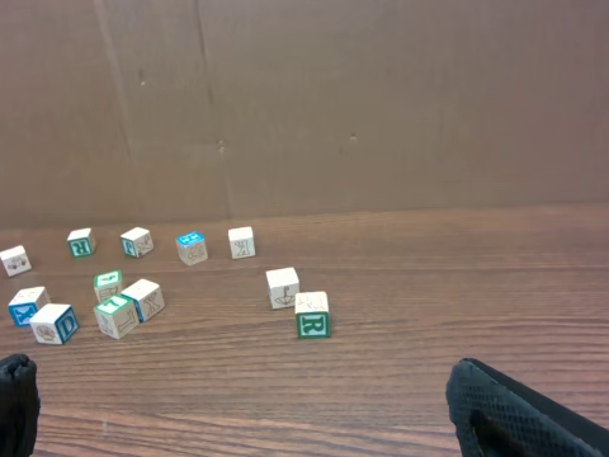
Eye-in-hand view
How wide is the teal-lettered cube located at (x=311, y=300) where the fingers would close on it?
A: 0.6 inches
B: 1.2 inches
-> B
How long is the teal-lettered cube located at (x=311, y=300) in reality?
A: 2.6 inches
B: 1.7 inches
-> B
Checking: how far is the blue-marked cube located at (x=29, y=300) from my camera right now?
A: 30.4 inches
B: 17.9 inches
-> B
